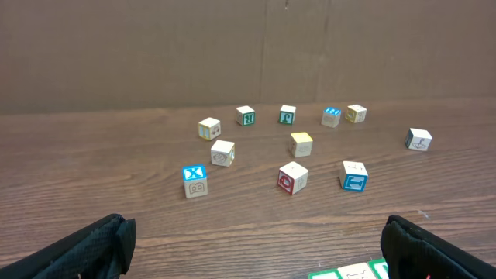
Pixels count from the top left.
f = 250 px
* **remaining stroke from the fingertips to the pale block at (222,148) (inches):** 11
* **the pale block at (222,148) left/right of gripper:** left
